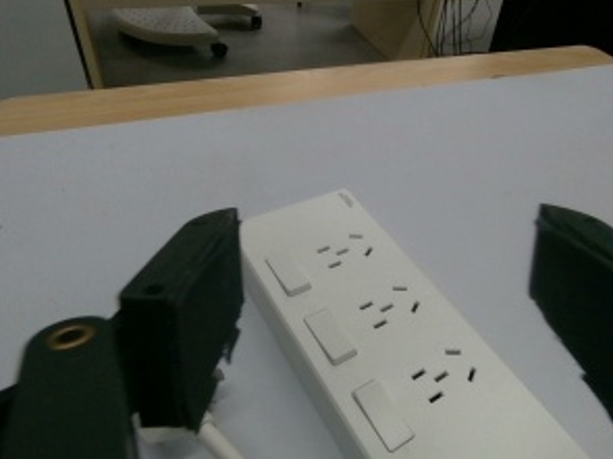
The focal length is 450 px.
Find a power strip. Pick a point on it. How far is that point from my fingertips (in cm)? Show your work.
Where the fingertips would meet: pixel (379, 240), depth: about 11.4 cm
Power strip: pixel (418, 395), depth: about 20.6 cm
Ahead = object depth - fingertip depth = 20.6 - 11.4 = 9.2 cm
Right of the fingertips: about 2.6 cm
Down from the fingertips: about 7.8 cm
Straight-line distance = sqrt(ahead^2 + right^2 + down^2) = sqrt(9.2^2 + 2.6^2 + 7.8^2) = 12.3 cm
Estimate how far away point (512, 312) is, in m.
0.28
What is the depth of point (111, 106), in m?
0.42
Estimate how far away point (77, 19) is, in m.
1.25
